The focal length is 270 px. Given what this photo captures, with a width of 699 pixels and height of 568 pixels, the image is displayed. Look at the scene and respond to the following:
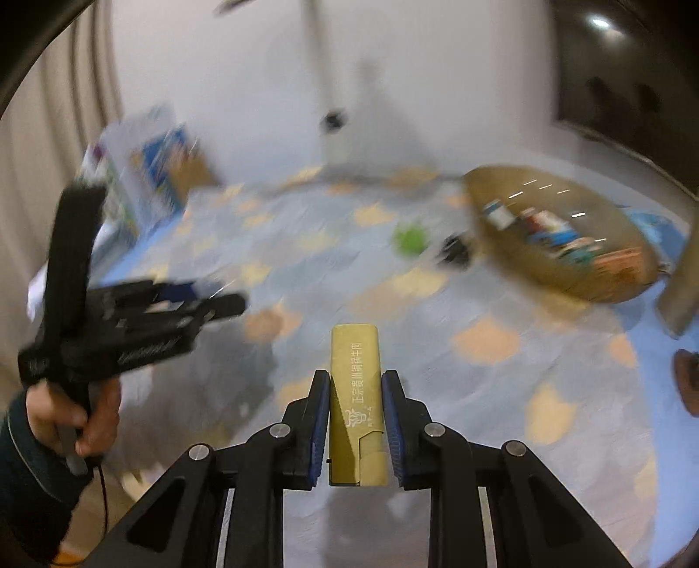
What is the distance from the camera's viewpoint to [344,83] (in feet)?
1.139

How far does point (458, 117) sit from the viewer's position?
0.343 m

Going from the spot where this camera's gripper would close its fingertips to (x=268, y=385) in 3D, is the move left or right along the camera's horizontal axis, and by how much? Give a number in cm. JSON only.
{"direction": "left", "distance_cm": 6.6}

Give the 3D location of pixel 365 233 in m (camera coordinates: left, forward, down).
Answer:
(-0.016, 0.325, -0.094)

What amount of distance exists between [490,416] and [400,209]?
0.299m

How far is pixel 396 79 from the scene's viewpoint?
32.3 centimetres

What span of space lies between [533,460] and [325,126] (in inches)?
17.93

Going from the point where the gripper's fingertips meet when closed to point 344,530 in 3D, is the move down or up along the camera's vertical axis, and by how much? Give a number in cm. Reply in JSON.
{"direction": "down", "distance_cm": 9.2}

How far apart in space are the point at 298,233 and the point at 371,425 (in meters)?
0.295

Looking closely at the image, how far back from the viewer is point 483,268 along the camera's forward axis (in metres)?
0.257

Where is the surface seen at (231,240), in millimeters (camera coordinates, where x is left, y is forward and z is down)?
(182, 367, -104)

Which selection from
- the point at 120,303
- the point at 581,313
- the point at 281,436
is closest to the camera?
the point at 281,436

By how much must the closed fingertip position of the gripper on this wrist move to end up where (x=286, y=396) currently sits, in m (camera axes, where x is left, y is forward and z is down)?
(0.050, 0.058, 0.028)

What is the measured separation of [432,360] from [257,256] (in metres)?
0.245

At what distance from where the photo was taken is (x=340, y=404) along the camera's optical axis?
0.109 m

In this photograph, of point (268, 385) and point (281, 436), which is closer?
point (281, 436)

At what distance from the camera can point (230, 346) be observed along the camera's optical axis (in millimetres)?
226

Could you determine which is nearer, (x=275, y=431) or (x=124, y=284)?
(x=275, y=431)

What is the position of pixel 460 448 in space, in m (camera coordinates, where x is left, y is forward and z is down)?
(-0.032, 0.068, 0.041)

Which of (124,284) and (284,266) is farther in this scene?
(284,266)

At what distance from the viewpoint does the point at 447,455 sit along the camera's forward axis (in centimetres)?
6.6

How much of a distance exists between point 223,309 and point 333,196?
27.4 cm

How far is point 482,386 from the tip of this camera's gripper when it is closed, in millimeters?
102

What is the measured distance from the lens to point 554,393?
15.3cm

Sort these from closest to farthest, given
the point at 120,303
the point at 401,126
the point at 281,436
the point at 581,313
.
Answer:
the point at 281,436, the point at 120,303, the point at 581,313, the point at 401,126

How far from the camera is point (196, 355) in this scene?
0.222m

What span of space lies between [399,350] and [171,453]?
0.661 ft
